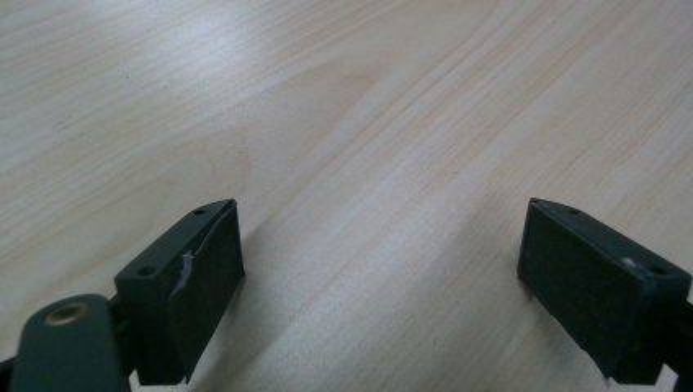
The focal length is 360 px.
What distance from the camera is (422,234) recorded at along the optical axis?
0.116 m

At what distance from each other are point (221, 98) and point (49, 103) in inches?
2.65

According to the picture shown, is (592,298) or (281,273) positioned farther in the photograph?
(281,273)

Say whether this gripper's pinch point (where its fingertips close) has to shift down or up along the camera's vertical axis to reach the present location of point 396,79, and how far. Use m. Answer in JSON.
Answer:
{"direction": "up", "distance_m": 0.055}

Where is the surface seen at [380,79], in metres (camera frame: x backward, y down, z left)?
(-0.144, -0.048, -0.013)

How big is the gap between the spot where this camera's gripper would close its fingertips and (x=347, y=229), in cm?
1.0

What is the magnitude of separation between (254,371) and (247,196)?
0.053 metres

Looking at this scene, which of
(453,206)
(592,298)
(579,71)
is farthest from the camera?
(579,71)

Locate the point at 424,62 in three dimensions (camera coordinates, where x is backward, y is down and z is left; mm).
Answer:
(-148, -56, -32)

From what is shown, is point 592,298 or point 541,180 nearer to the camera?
point 592,298

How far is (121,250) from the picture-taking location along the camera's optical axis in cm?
11.0

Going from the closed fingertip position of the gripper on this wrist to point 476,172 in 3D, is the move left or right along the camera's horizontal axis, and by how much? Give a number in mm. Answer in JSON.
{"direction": "right", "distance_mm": 36}

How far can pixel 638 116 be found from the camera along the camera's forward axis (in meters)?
0.135

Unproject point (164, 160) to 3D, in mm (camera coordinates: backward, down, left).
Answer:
(-125, -13, 65)

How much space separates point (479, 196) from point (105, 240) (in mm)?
123

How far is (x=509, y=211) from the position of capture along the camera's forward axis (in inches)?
4.70

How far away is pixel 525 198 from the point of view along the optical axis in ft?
0.400

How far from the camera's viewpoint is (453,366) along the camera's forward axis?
99mm

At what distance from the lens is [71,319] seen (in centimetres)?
5.9

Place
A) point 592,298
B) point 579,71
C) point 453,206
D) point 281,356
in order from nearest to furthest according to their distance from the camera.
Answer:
point 592,298 < point 281,356 < point 453,206 < point 579,71

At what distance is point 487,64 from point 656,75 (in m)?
0.068

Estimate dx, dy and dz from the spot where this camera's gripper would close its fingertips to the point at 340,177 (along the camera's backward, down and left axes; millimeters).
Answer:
(-10, -14, 12)

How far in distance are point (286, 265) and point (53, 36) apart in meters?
0.152

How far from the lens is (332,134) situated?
131mm

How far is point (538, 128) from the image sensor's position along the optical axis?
133 millimetres

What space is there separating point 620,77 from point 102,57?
21.7cm

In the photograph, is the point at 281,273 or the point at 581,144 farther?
the point at 581,144
